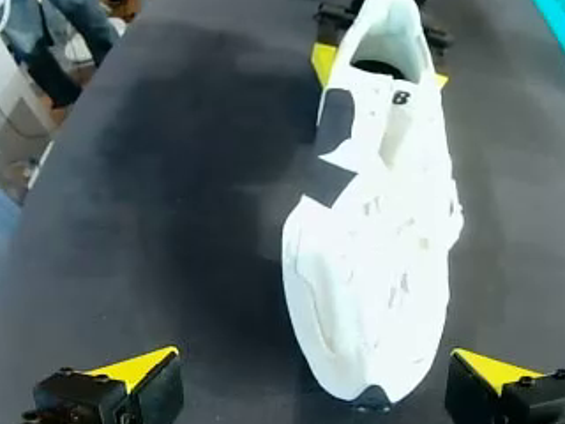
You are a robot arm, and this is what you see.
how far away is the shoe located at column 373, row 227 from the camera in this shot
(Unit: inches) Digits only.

7.9

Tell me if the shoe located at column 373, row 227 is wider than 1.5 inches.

yep

